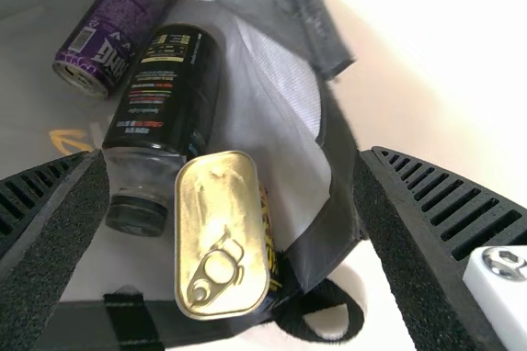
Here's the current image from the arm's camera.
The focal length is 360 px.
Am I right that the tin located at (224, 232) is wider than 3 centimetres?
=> yep
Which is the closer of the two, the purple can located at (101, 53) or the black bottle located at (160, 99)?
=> black bottle
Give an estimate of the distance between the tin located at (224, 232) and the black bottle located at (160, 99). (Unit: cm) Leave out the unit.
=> 10.4
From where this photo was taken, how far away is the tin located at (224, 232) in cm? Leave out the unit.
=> 21.8
